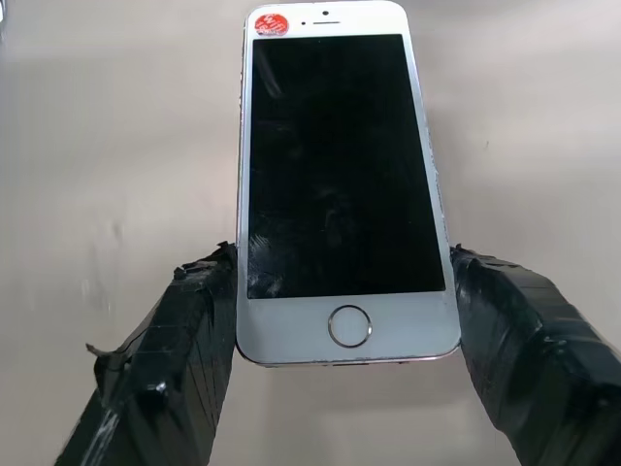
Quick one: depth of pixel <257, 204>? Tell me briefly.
About 10.7cm.
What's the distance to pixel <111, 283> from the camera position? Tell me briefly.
Looks like 14.7cm.
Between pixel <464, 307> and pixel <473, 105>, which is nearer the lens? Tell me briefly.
Pixel <464, 307> is closest.
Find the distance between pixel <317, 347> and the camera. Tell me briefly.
9.2cm from the camera.
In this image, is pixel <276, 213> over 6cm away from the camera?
Yes.
